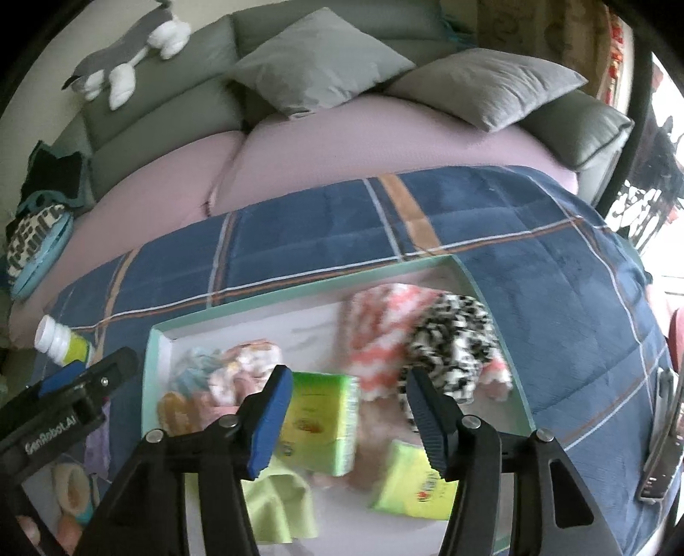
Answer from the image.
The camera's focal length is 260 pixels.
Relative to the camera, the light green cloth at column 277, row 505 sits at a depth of 14 centimeters.
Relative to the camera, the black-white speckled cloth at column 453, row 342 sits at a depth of 14 centimeters.
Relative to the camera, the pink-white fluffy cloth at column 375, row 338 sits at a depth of 18 centimeters.
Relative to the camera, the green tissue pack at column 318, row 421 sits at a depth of 14 centimeters.
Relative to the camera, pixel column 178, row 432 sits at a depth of 16 centimeters.
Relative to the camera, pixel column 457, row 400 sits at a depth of 14 centimeters.
